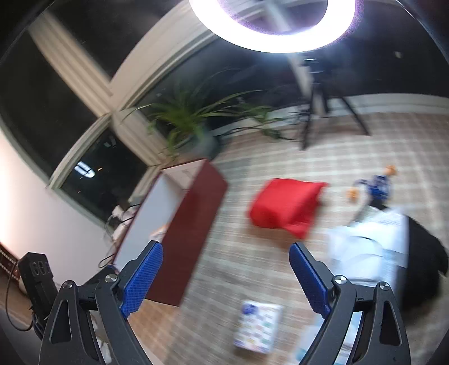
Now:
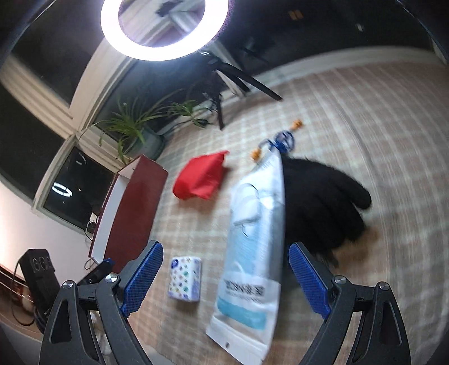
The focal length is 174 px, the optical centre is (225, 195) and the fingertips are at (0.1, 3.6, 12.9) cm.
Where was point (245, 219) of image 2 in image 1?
[365, 277]
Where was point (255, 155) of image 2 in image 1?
[351, 195]
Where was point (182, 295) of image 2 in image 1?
[258, 347]
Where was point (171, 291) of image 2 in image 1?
[241, 340]
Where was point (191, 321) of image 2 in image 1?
out of view
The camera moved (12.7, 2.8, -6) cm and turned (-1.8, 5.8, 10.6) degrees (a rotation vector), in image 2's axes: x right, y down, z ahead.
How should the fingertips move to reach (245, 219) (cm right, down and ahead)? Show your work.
Match in image 1: (365, 277)
Lens distortion: too large to triangulate
Estimated depth ≈ 20.3 cm
Right of the camera = (x − centre x) × depth / focal length = (245 − 225) × 20.3 / 174 = 2.3 cm
Down from the camera = (y − centre y) × depth / focal length = (219 − 195) × 20.3 / 174 = 2.8 cm
Offset = (right, down, depth) − fingertips = (2.3, 2.8, 20.3) − (0.1, 3.6, 12.9) = (2.2, -0.8, 7.4) cm
Between the fingers? no
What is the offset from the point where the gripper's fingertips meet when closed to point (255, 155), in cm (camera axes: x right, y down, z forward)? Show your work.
Match in image 1: (351, 195)
Lens distortion: too large to triangulate
Estimated depth ≈ 30.6 cm
Right of the camera = (x − centre x) × depth / focal length = (255 − 225) × 30.6 / 174 = 5.3 cm
Down from the camera = (y − centre y) × depth / focal length = (155 − 195) × 30.6 / 174 = -7.0 cm
Offset = (right, down, depth) − fingertips = (5.3, -7.0, 30.6) − (0.1, 3.6, 12.9) = (5.2, -10.6, 17.7) cm
Between the fingers? no
